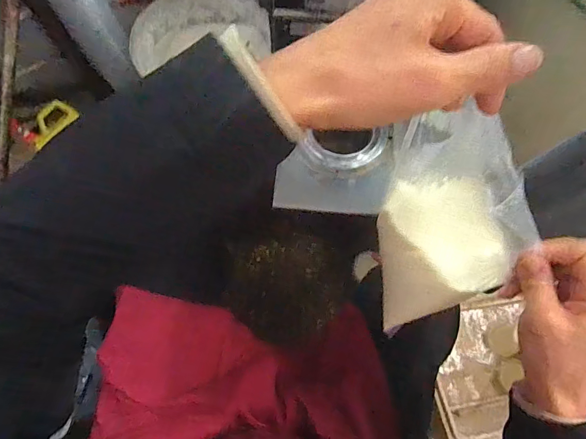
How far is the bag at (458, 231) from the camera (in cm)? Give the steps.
Opposite edges: (470, 99), (390, 335)
Real size ≈ 25.1 cm
Apparent size = √((470 − 390)² + (335 − 99)²) = 249 px
Focal length ≈ 390 px
Distance from the camera = focal length × real size / apparent size = 390 × 25.1 / 249 = 39.3 cm
